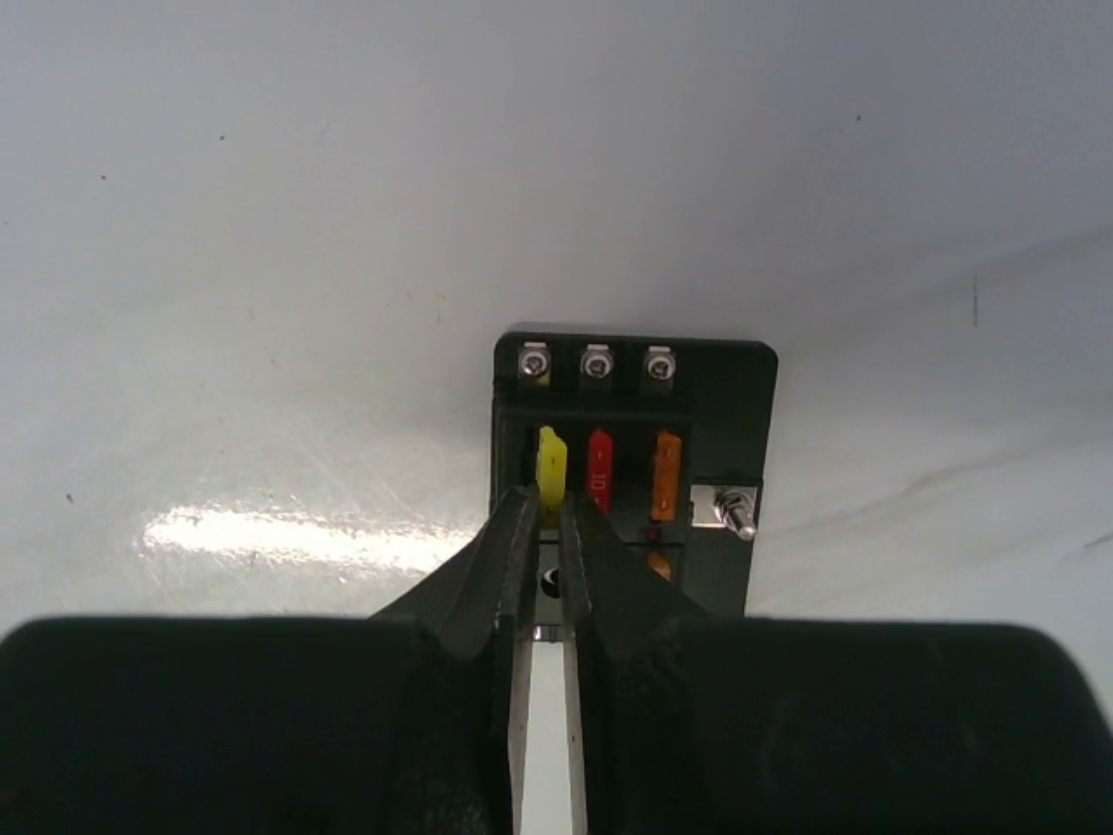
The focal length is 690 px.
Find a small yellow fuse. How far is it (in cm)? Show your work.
Position in the image: (550, 447)
Endpoints: (551, 428), (551, 527)
Apparent size = 527 − 428 = 99 px
True size ≈ 2.1 cm
Depth = focal length × true size ÷ apparent size = 690 × 2.1 ÷ 99 = 14.6 cm
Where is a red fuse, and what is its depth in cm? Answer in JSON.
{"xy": [600, 447], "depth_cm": 15.7}
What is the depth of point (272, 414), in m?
0.17
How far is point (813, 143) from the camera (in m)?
0.16
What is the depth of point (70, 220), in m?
0.16
